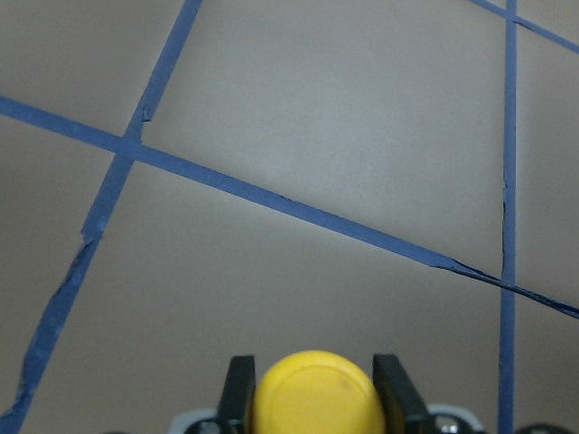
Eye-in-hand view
Query: Does the camera see pixel x=165, y=312 from a shorter distance than pixel x=563, y=160? Answer in JSON.
Result: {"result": true}
Query: Does the camera see pixel x=187, y=356 from a shorter distance than pixel x=367, y=66? Answer in JSON.
Result: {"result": true}
Query: Does the camera see pixel x=88, y=163 from a shorter distance than pixel x=306, y=139? Answer in JSON.
Result: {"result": true}
Query: Range to pixel x=44, y=71? Measure in m. Answer in JSON.
Result: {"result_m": 0.256}
